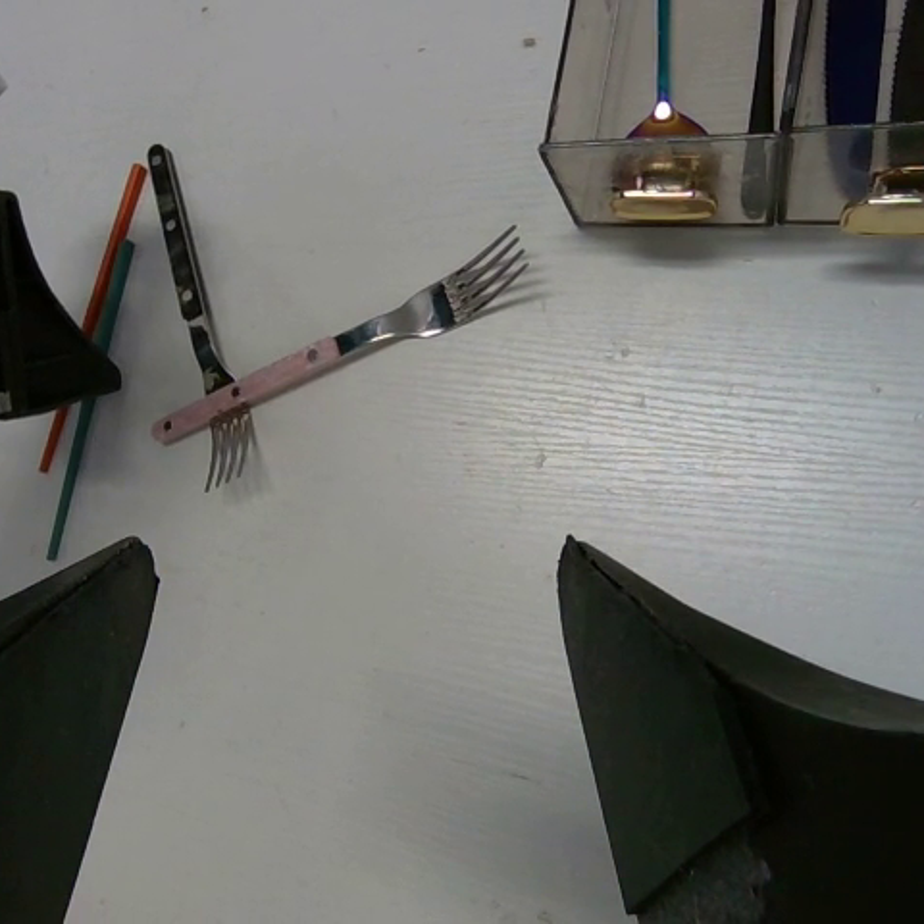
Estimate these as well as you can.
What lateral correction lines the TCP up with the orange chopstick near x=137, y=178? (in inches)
5.6 inches left
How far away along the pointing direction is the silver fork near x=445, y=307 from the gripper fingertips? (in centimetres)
19.5 centimetres
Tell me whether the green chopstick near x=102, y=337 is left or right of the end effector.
Left
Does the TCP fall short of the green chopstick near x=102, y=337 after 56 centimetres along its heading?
No
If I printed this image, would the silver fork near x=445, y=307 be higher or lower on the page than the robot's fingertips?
Higher
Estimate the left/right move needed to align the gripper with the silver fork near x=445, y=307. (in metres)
0.031 metres right
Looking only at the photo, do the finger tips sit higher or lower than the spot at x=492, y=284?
Lower
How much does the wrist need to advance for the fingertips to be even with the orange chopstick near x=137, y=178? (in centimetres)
32.8 centimetres
